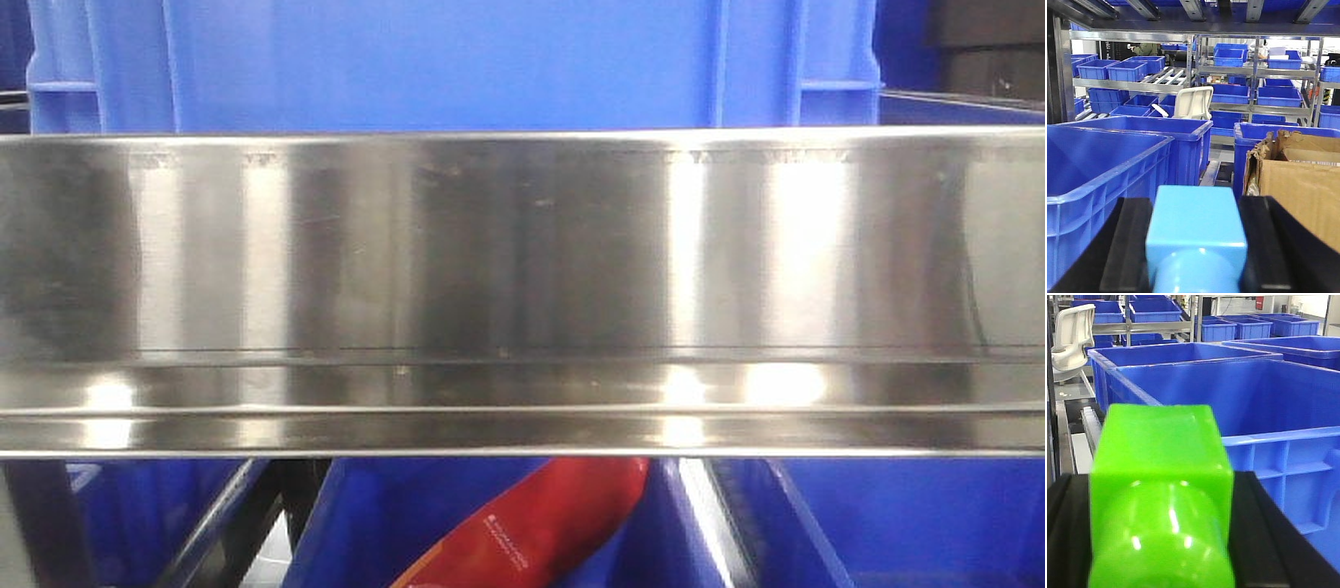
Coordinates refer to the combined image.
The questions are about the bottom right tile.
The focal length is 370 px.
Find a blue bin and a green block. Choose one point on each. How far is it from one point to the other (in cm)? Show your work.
Blue bin: at (1310, 432), depth ≈ 26.9 cm
Green block: at (1160, 520), depth ≈ 7.9 cm
Offset across the image ≈ 11.3 cm
Depth offset = 26.9 − 7.9 = 19.0 cm
Distance = √(offset across the image² + depth offset²) = √(11.3² + 19.0²) = 22.1 cm
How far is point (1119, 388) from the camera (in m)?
0.433
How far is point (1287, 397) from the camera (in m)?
0.669
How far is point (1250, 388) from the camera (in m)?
0.717
